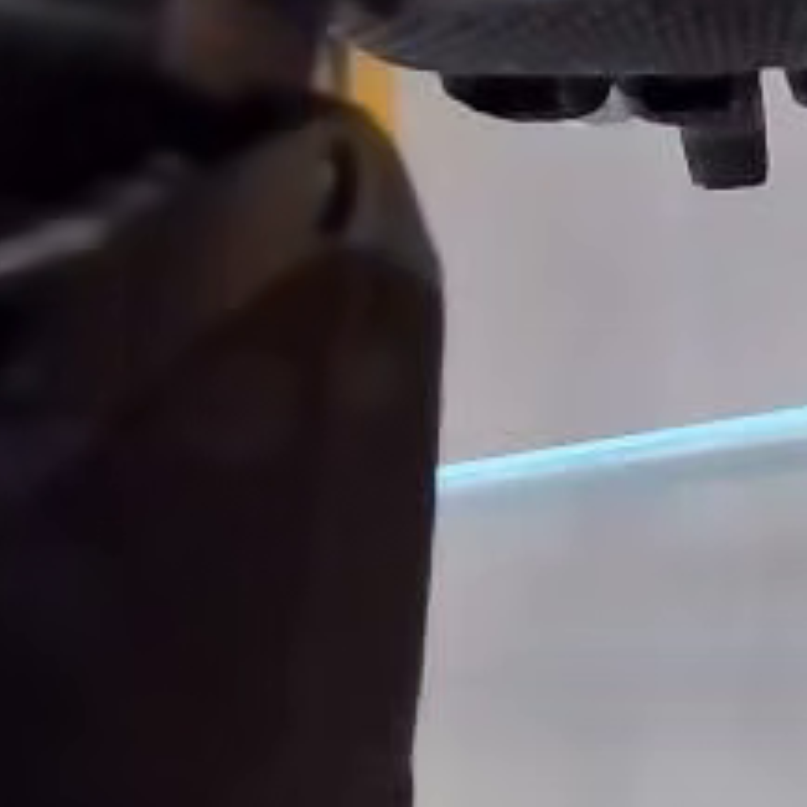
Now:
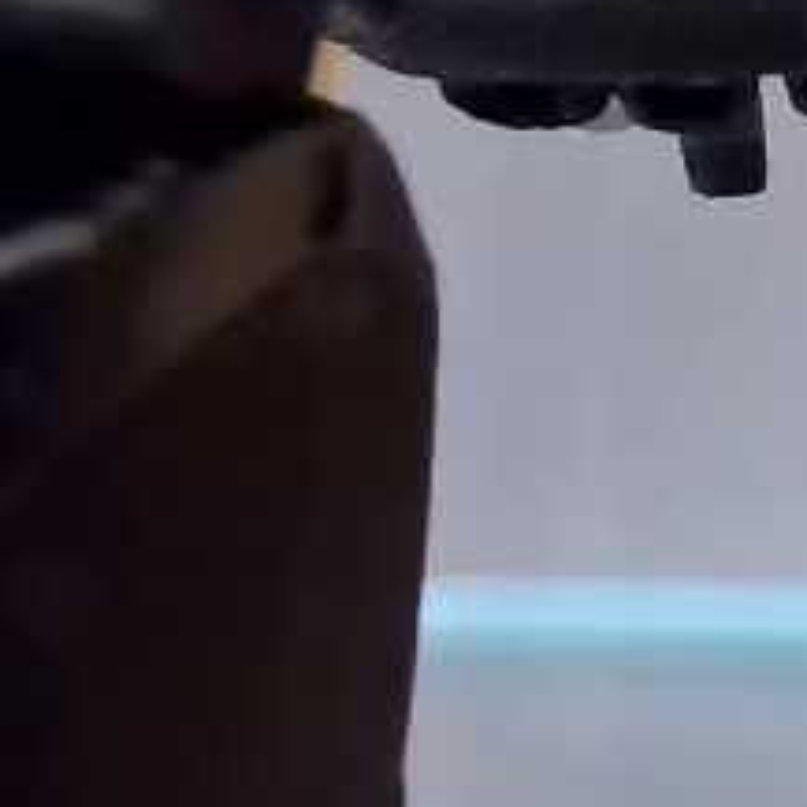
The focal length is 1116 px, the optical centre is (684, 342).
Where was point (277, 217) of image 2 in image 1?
on the gripper
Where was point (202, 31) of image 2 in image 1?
on the gripper
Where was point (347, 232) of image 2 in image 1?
on the gripper
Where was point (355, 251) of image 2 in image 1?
on the gripper
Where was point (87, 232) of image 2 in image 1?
on the gripper
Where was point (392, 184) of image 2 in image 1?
on the gripper
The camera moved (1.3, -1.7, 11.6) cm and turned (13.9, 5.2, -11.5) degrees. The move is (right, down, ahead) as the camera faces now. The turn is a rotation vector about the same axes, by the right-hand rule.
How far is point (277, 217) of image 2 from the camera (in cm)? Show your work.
In image 1: it moves with the camera, so can't triangulate
Depth ≈ 6.3 cm
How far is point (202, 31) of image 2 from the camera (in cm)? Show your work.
In image 1: it moves with the camera, so can't triangulate
Depth ≈ 6.1 cm
